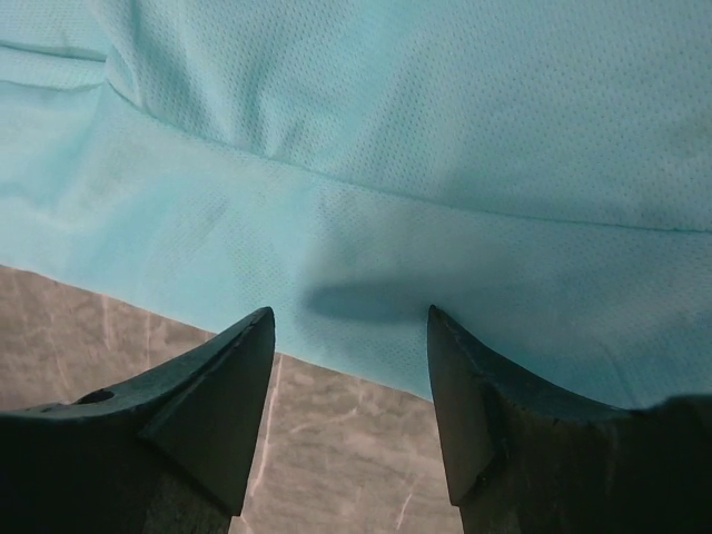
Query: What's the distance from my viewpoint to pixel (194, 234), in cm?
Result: 16.6 centimeters
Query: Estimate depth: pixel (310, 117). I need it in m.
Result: 0.129 meters
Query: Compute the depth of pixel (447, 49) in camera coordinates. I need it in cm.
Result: 10.9 centimeters
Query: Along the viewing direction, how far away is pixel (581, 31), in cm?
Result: 9.9 centimeters
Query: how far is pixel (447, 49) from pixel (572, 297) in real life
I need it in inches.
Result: 3.0 inches
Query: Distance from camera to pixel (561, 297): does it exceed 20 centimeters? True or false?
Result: false
